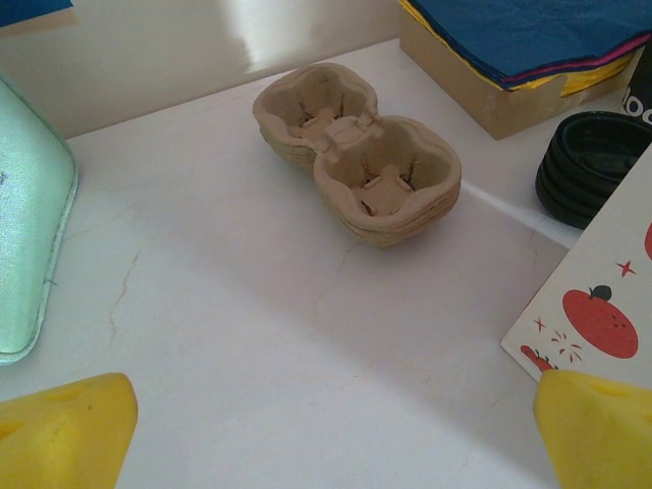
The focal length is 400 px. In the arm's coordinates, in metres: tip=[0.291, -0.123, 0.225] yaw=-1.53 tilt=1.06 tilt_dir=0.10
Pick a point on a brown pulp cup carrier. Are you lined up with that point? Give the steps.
Brown pulp cup carrier: at (388, 175)
Going straight down, the gripper lands at: (371, 476)
Offset right in the image ≈ 0.033 m
Offset up in the image ≈ 0.235 m
Image right, in the arm's axes = (cos(yaw), sin(yaw)) = (cos(-1.53), sin(-1.53)) = (0.041, -0.999)
Image up, in the arm's axes = (-sin(yaw), cos(yaw)) = (0.999, 0.041)
Move = offset right × image right + offset up × image up = 0.033 × (0.041, -0.999) + 0.235 × (0.999, 0.041) = (0.236, -0.023) m
New position = tip + move = (0.291, -0.123) + (0.236, -0.023) = (0.527, -0.146) m
Length of the move = √(0.236² + (-0.023)²) = 0.237 m
Lined up (within 0.02 m)? 0.237 ≥ 0.02, so no
